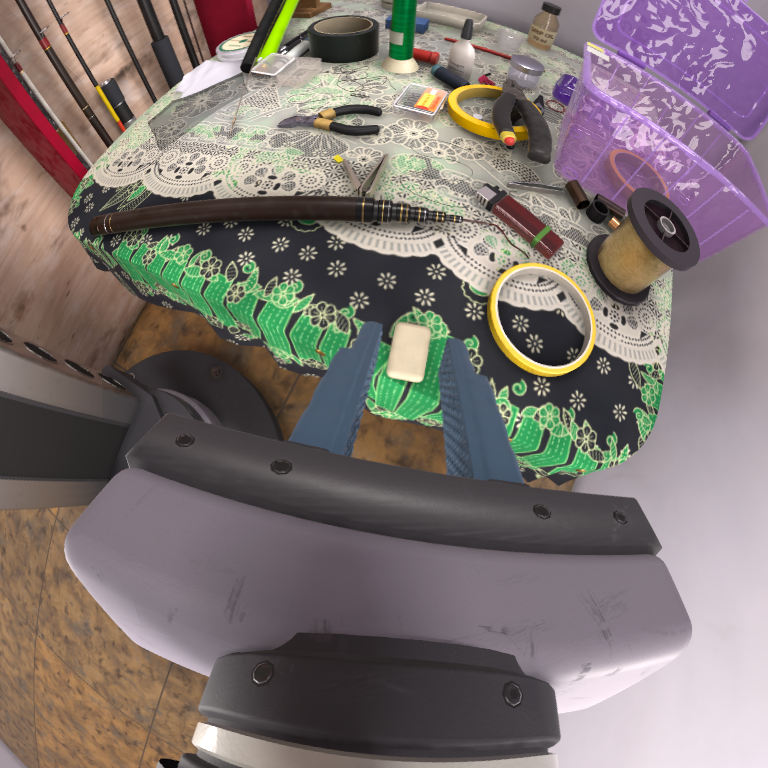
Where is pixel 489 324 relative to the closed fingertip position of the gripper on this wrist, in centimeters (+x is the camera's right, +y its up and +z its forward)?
(5.8, 2.1, 3.3)

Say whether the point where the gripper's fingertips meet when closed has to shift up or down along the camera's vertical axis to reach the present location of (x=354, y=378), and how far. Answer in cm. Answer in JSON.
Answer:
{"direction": "down", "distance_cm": 1.8}

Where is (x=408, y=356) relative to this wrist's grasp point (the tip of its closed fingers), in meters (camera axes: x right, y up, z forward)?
(0.000, -0.003, 0.018)

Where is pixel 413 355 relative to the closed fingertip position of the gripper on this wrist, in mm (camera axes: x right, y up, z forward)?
(3, -2, 19)

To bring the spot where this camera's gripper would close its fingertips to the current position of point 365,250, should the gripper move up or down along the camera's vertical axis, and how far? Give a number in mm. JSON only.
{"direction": "up", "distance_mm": 78}

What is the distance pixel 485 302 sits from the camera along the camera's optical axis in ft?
0.805

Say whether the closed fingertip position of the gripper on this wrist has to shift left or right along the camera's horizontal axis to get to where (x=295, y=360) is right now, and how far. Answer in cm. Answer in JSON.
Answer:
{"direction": "left", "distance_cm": 8.8}

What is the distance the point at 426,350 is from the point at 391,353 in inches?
0.89

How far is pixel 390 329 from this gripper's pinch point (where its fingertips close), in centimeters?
3.7

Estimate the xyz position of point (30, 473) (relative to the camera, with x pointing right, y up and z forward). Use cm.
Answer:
(-46.9, -11.9, 30.0)

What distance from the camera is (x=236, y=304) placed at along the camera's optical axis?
0.240 meters

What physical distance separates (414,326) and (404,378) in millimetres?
35

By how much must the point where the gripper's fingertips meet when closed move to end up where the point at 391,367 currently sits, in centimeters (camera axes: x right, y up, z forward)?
(-1.1, -1.0, 1.7)

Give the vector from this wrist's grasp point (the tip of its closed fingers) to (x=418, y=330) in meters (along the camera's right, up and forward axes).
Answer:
(0.006, 0.014, 0.023)

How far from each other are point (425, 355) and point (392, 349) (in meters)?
0.021

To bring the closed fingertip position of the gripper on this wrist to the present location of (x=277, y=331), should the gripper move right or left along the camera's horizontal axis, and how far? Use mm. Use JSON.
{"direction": "left", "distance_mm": 90}

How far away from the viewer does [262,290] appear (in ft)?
0.795

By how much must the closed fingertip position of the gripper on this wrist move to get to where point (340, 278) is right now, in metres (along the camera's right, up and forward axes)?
(-0.047, 0.055, 0.039)

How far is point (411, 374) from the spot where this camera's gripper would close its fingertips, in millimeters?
22

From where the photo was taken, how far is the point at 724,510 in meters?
0.264
